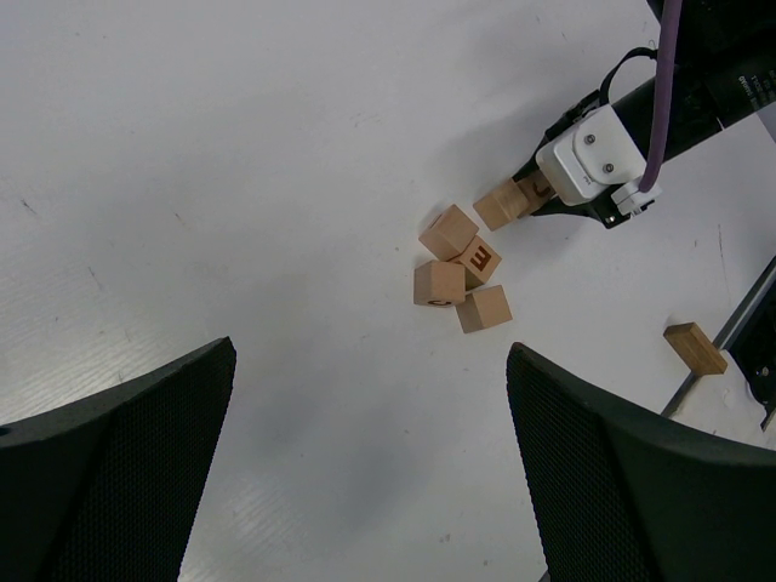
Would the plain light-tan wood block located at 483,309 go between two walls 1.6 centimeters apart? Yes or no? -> No
